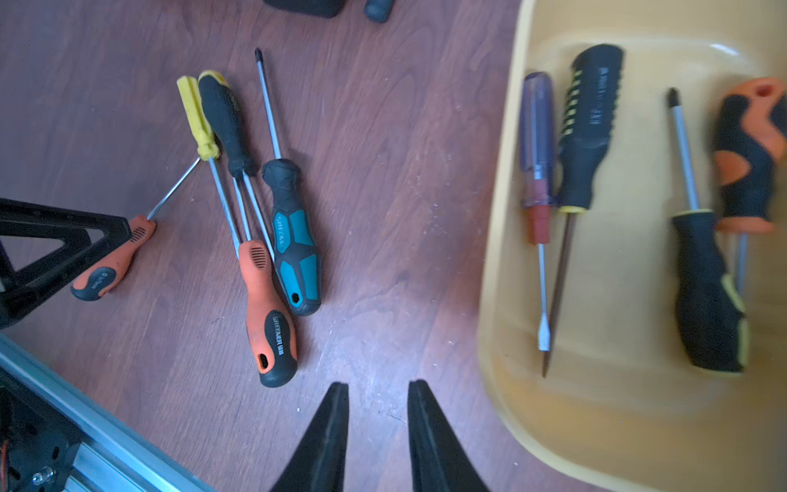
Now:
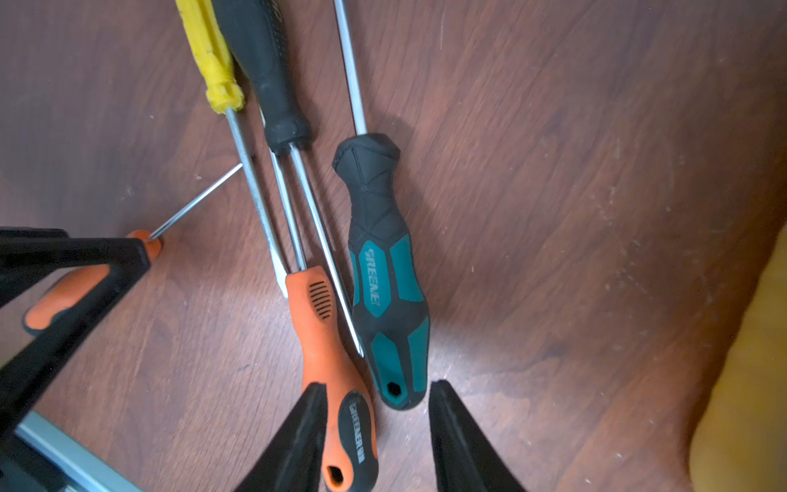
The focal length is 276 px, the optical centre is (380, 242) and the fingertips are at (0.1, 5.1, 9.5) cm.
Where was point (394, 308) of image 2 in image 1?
[291, 247]
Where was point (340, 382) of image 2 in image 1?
[268, 304]
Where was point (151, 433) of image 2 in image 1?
[149, 383]
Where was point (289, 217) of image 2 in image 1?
[243, 214]
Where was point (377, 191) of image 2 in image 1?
[284, 187]
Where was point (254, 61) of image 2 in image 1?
[223, 130]
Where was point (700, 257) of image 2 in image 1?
[469, 208]
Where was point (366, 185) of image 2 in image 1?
[279, 185]
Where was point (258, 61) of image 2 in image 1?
[224, 130]
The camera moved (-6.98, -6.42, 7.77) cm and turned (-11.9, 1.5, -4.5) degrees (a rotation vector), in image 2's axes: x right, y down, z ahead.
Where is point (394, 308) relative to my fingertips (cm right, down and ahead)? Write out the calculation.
Same point in image 1: (291, 247)
Lens distortion: small
With the camera's turn undone = (291, 247) rotated by (11.9, -1.5, 4.5) degrees = (283, 181)
Parallax in y = 181 - 308 = -127 px
Pixels from centre = 181 - 242 = -61 px
Depth = (focal length * move down - pixels from centre * move ahead) / parallax = (276 * (-6.42) - (-61) * 7.77) / (-127) = (-1771.92 - (-473.97)) / (-127) = -1297.95 / (-127) = 10.2 cm
Right of the camera = (x - centre x) * depth / focal length = (394 - 380) * 10.2 / 276 = 0.5 cm
Down from the camera = (y - centre y) * depth / focal length = (308 - 242) * 10.2 / 276 = 2.4 cm
Offset = (right, down, depth) - fingertips = (0.5, 2.4, 10.2) - (0.1, 5.1, 9.5) = (0.4, -2.7, 0.7) cm
Would the fingertips close on that exact spot? no
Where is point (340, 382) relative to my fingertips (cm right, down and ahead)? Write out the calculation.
Same point in image 1: (268, 304)
Lens distortion: small
With the camera's turn undone = (268, 304) rotated by (11.9, -1.5, 4.5) degrees = (260, 237)
Parallax in y = 237 - 382 = -145 px
Pixels from centre = 237 - 242 = -5 px
Depth = (focal length * move down - pixels from centre * move ahead) / parallax = (276 * (-6.42) - (-5) * 7.77) / (-145) = (-1771.92 - (-38.85)) / (-145) = -1733.07 / (-145) = 12.0 cm
Right of the camera ≈ -1.7 cm
Down from the camera ≈ 5.7 cm
Offset = (right, down, depth) - fingertips = (-1.7, 5.7, 12.0) - (0.1, 5.1, 9.5) = (-1.8, 0.6, 2.5) cm
Would the fingertips close on that exact spot? no
